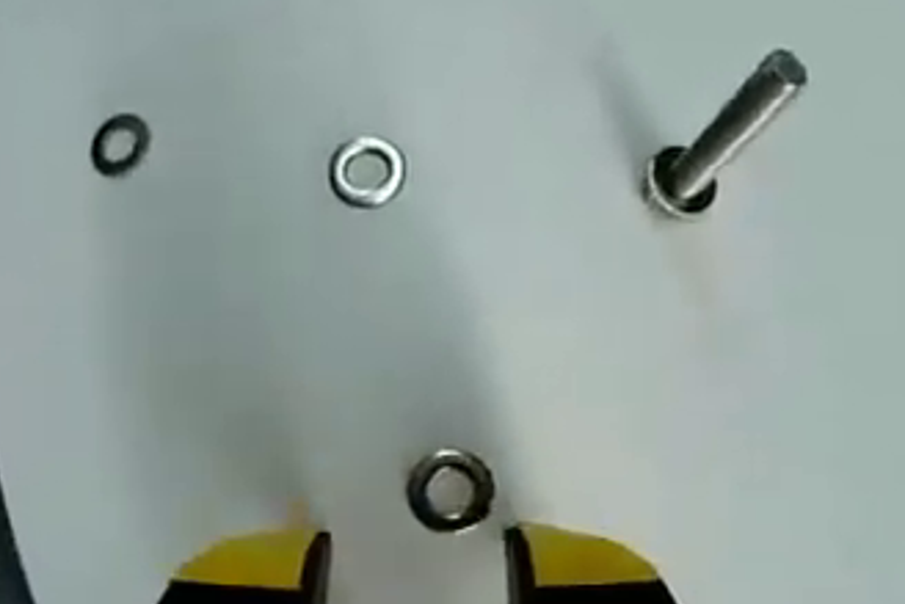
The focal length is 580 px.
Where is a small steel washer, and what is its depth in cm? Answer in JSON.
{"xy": [448, 461], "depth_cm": 12.9}
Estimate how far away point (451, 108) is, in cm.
15.2
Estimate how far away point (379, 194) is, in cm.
14.6
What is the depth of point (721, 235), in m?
0.14
